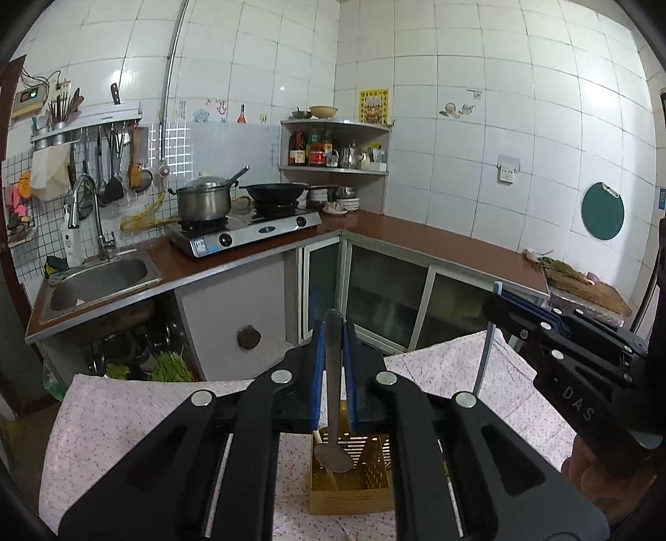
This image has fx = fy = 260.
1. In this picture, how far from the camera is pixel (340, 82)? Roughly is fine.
1.7 meters
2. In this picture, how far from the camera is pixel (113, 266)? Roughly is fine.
0.8 meters
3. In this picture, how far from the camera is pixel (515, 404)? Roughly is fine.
0.4 meters
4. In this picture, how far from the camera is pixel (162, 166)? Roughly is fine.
1.0 meters
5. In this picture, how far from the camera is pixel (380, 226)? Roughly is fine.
1.5 meters
